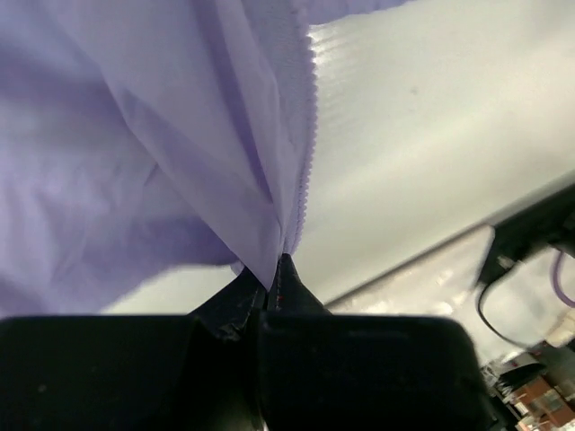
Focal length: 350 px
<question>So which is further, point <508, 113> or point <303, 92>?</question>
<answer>point <508, 113></answer>
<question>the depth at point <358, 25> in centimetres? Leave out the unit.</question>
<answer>12.4</answer>
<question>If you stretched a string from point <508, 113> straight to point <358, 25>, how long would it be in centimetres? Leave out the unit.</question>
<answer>12.0</answer>
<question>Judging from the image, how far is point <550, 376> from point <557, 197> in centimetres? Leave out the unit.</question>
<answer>494.7</answer>
